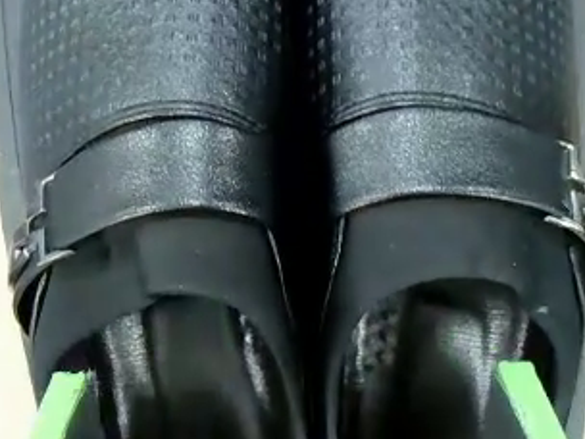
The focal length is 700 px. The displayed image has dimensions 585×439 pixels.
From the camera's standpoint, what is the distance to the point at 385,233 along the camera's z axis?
146 mm

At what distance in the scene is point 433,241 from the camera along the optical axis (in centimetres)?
14.3

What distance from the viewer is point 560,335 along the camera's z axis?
144 millimetres

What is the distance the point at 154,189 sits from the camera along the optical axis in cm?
14.6

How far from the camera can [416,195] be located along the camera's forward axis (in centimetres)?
14.6

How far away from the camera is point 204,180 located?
0.148 metres

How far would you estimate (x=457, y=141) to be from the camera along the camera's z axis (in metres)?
0.147

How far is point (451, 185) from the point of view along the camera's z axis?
0.144 m
